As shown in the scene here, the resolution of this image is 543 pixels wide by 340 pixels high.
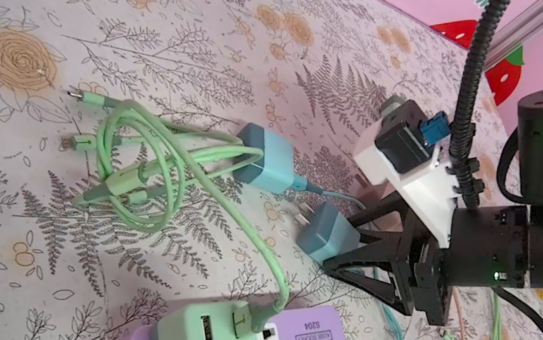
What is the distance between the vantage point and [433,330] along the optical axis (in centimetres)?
43.5

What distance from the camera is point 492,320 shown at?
0.505m

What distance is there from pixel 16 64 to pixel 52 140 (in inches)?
2.00

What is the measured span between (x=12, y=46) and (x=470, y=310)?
485 mm

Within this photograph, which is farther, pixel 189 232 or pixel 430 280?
pixel 189 232

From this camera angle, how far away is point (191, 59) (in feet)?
1.339

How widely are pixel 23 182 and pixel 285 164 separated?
0.183 meters

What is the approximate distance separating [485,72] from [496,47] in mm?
51

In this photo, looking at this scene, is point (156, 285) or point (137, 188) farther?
point (137, 188)

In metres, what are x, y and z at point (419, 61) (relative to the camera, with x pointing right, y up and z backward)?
(0.222, 0.145, -0.679)

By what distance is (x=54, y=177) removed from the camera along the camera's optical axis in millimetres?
295

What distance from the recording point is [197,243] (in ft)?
1.077

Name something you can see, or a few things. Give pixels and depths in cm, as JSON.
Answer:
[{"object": "green charger", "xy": [204, 338], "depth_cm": 21.7}]

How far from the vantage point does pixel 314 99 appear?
0.485 metres

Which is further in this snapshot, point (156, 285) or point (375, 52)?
point (375, 52)

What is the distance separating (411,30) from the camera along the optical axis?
70.7 centimetres

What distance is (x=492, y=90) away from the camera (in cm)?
88.6

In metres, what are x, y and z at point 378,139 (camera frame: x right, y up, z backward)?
(0.070, 0.017, -0.293)
